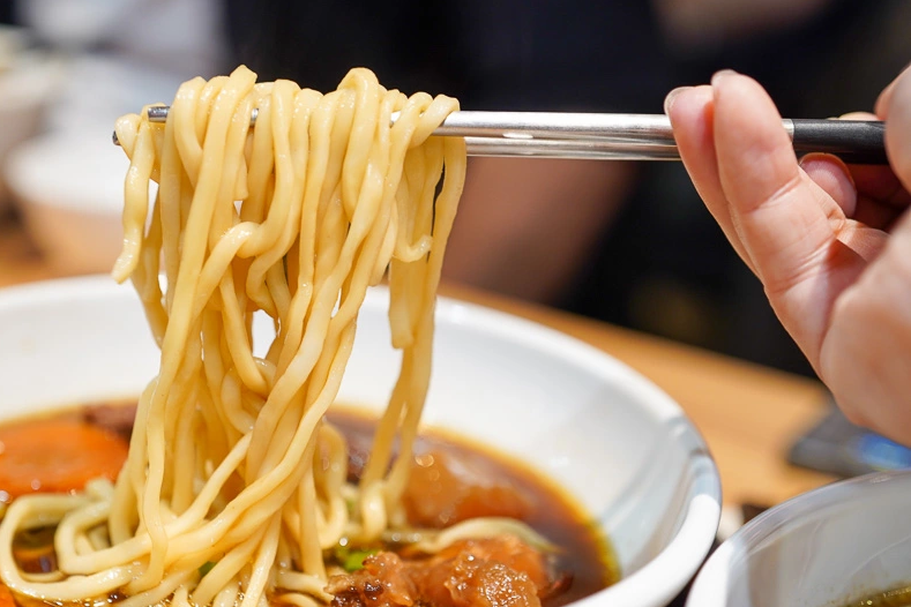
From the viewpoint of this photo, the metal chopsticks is 31.6 cm away.
